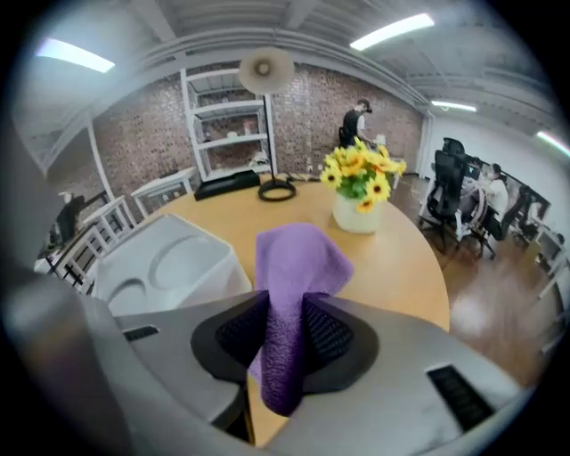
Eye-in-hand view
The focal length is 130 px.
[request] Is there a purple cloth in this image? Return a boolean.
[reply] true
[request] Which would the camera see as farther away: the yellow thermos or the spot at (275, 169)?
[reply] no yellow thermos in this image
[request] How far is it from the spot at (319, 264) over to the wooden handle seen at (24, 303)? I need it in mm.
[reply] no wooden handle visible
